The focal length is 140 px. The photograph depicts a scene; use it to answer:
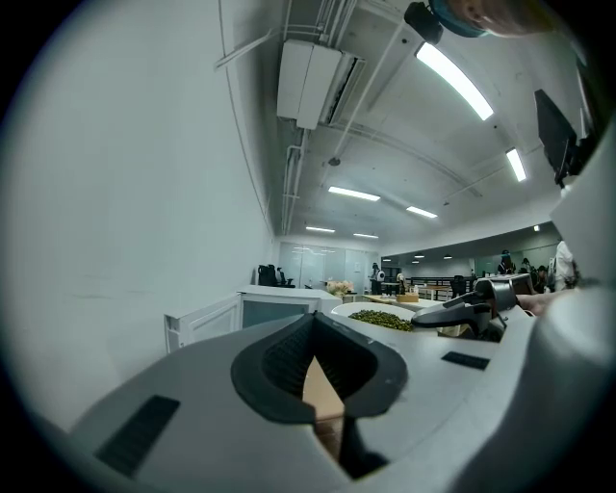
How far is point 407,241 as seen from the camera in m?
5.13

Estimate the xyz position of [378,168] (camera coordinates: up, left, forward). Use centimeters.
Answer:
(182.3, -164.4, 305.4)

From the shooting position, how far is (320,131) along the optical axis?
2.26 m

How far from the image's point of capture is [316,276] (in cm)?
538.6

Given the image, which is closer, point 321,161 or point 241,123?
point 241,123

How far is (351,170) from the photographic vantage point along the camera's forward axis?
10.680 ft

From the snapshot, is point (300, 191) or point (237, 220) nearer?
point (237, 220)

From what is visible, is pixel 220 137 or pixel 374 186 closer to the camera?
pixel 220 137

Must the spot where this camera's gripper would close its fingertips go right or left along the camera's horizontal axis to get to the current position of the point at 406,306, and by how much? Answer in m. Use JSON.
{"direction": "right", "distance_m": 1.193}

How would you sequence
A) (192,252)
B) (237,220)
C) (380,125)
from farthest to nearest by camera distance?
(380,125) → (237,220) → (192,252)

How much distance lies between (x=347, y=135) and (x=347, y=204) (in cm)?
271.7

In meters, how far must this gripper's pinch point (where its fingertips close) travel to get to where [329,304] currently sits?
0.52

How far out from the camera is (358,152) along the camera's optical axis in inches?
104.95

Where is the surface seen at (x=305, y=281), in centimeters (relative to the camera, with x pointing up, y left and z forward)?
(-136.3, 15.6, 532.7)

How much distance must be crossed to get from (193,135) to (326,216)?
17.889ft

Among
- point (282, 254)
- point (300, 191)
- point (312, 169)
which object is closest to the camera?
point (312, 169)

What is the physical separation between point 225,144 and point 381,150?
295.4 centimetres

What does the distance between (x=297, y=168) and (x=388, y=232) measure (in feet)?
16.65

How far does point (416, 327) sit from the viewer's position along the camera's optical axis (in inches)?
6.34

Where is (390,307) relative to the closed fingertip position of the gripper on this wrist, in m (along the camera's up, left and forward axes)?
(-0.059, -0.137, 0.121)

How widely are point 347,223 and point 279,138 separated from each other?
14.020 feet

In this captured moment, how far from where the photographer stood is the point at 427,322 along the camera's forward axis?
148 mm

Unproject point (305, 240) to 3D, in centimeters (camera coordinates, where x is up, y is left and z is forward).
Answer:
(19.1, 16.0, 554.6)

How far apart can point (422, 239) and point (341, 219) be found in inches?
129.88

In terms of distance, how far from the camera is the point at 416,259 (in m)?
5.27

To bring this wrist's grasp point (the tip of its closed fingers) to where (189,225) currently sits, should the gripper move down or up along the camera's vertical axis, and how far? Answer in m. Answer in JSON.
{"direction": "up", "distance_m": 0.150}

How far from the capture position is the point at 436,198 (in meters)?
3.58
